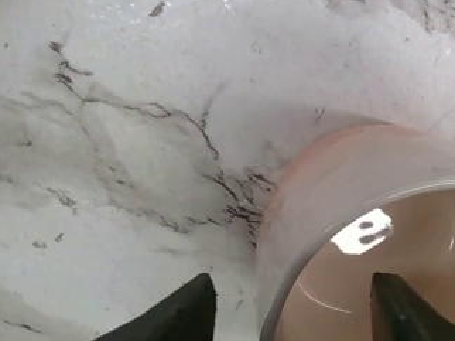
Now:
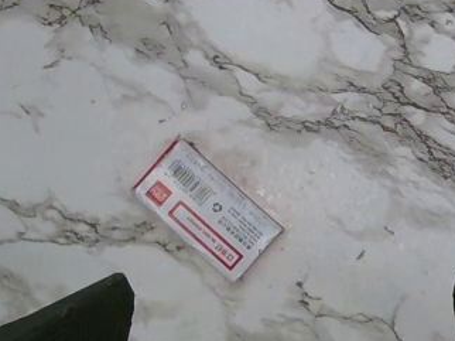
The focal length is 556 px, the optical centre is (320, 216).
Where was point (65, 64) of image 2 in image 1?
out of view
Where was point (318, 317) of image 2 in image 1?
[87, 102]
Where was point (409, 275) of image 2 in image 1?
[232, 51]
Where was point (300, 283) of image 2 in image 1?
[56, 45]
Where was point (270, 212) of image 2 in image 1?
out of view
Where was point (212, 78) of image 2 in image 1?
out of view
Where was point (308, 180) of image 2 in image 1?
out of view
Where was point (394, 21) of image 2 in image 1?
out of view
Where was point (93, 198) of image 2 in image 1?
out of view
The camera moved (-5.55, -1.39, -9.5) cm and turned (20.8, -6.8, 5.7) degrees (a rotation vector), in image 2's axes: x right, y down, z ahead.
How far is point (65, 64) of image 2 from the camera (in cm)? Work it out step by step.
Same point in image 1: out of view, so can't triangulate
Depth by eye ~ 29.4 cm
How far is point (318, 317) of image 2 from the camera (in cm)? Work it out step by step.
Same point in image 1: (87, 102)
Lens distortion: small
Corrected for the turn = (87, 102) rotated by (-20.8, 6.8, -5.7) degrees = (162, 326)
Shift in x = 162 - 318 = -156 px
Pixels from centre = 162 - 320 = -158 px
Depth = (focal length * move right - pixels from centre * move ahead) / shift = (556 * (-5.55) - (-158) * (-9.5)) / (-156) = (-3085.8 - 1501) / (-156) = -4586.8 / (-156) = 29.4 cm
